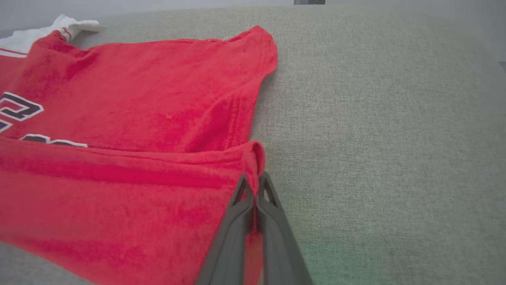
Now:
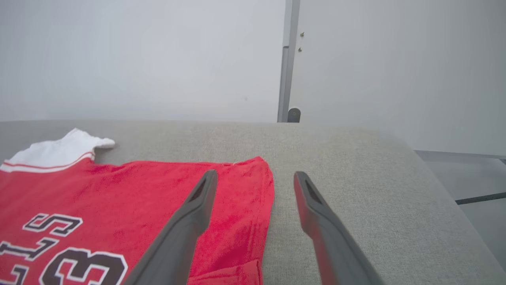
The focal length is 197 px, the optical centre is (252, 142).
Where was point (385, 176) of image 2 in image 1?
[449, 75]
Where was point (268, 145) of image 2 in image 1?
[279, 33]
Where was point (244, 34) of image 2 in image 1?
out of view
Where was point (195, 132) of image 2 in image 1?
[175, 20]
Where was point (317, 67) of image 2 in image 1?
out of view
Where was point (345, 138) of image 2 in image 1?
[394, 22]
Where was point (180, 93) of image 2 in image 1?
out of view
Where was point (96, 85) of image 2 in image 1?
out of view
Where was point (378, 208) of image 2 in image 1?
[438, 117]
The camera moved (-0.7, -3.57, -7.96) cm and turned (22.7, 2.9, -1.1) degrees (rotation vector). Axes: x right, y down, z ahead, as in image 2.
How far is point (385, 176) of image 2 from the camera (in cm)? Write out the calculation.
Same point in image 1: (449, 75)
Lens distortion: too large to triangulate
Depth ≈ 29.6 cm
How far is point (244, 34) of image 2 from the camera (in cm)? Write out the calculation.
Same point in image 1: out of view, so can't triangulate
Depth ≈ 50.2 cm
